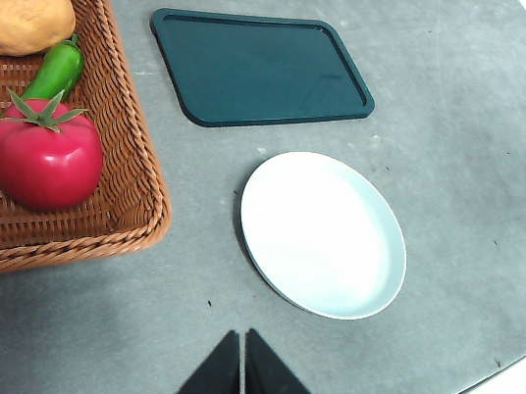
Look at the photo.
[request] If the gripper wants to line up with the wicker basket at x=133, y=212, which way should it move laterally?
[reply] left
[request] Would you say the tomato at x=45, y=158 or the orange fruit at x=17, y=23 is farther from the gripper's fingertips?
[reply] the orange fruit
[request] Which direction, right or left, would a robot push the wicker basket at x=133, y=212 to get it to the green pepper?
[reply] left
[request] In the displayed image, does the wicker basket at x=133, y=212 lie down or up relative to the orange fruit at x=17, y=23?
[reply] down
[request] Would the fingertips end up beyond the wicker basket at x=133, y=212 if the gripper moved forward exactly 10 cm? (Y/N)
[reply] N
